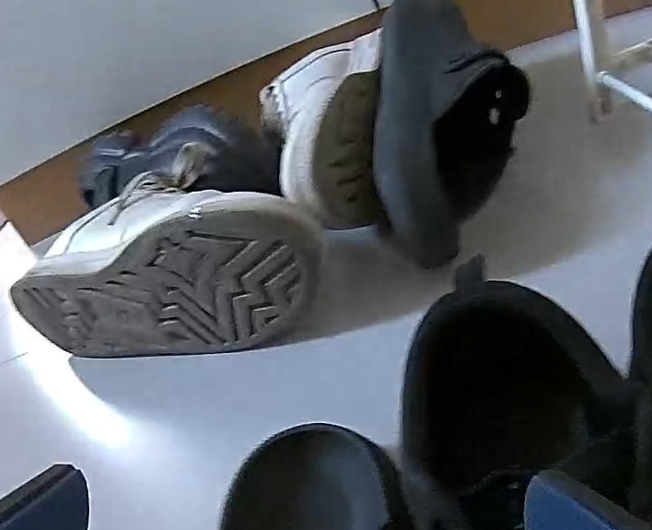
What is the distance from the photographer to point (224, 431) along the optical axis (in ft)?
1.400

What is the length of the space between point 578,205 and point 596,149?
75 millimetres

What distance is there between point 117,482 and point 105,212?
8.64 inches

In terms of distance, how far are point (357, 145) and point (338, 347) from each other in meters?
0.148

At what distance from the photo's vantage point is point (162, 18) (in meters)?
0.650

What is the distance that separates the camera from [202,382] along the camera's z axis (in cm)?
47.4

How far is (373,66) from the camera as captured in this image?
58.0cm

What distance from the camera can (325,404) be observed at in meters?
0.413

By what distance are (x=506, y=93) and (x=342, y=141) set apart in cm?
13.1

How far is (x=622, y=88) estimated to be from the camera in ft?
1.606

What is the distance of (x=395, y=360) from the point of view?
0.419m

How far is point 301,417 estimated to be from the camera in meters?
0.412

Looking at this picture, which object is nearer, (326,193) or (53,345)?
(326,193)

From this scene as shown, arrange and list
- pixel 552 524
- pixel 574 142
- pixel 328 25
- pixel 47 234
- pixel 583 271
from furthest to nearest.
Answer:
pixel 47 234 → pixel 328 25 → pixel 574 142 → pixel 583 271 → pixel 552 524

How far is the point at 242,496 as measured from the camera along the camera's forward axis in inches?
13.01

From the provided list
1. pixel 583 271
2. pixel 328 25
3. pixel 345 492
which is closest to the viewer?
pixel 345 492

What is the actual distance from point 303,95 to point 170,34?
191mm

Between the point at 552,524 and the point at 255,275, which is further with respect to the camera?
the point at 255,275

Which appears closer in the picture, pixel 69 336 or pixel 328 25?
pixel 69 336

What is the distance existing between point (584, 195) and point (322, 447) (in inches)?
10.77

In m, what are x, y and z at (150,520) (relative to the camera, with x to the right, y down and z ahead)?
(-0.108, 0.156, 0.391)

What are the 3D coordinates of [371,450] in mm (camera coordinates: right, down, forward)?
(23, 90, 326)

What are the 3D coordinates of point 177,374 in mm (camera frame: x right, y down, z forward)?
(-110, 80, 492)
